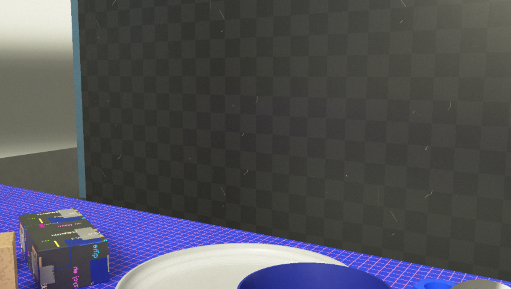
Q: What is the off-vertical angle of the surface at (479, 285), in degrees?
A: Approx. 83°
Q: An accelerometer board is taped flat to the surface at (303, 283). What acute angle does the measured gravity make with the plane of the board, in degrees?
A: Approx. 7°
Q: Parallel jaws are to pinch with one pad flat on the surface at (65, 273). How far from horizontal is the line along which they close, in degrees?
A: Approx. 0°
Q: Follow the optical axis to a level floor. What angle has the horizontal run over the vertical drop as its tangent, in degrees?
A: Approx. 82°
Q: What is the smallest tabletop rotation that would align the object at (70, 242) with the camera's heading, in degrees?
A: Approx. 31°
